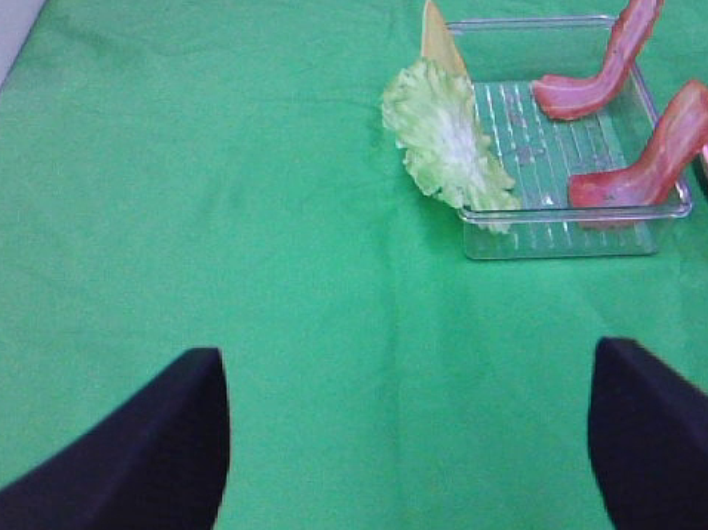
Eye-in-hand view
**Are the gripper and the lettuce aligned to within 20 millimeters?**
no

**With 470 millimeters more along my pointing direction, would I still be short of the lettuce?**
no

